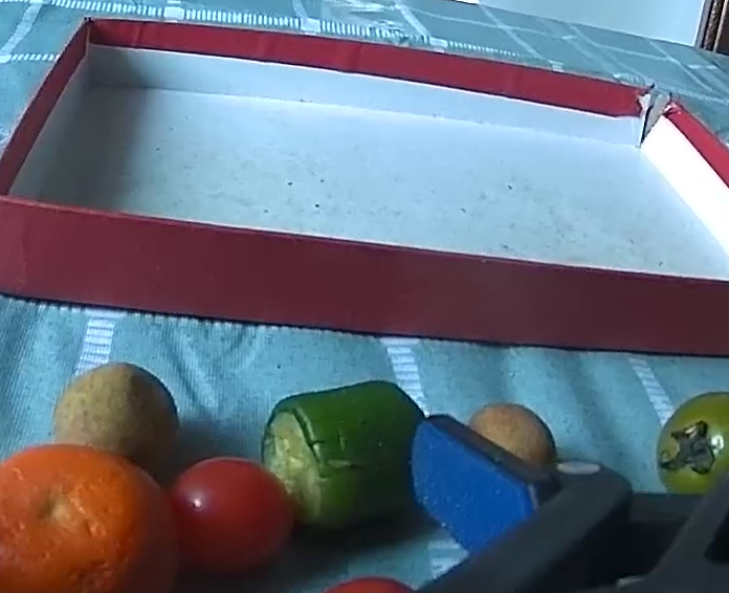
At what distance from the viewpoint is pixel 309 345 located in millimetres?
230

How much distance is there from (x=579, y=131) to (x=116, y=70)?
0.813ft

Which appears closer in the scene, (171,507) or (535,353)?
(171,507)

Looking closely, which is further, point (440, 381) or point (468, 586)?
point (440, 381)

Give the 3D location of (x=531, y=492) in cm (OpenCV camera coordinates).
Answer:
(2.3, 2.6, 10.1)

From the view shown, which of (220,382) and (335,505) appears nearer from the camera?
(335,505)

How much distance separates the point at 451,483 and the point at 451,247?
0.572ft

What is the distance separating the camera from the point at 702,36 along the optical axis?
3.352 ft

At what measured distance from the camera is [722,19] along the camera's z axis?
0.997 m

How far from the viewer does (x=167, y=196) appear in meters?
0.280

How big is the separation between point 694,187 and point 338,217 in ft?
0.672

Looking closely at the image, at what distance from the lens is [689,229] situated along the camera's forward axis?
0.356 m

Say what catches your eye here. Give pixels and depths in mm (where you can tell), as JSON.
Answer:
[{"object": "red cherry tomato", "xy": [233, 513], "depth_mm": 152}, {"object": "brown round fruit", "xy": [116, 414], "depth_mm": 162}, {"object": "mandarin", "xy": [63, 539], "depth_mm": 124}, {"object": "smaller brown fruit", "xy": [510, 431]}, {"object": "red tray", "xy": [400, 266], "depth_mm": 223}]

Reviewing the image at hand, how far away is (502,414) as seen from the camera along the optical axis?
191mm

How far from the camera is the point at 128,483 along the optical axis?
0.137 m

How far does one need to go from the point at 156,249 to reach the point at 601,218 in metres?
0.216

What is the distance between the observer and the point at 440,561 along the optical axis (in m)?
0.178

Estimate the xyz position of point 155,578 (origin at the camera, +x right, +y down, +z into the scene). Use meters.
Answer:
(-0.036, 0.052, 0.133)
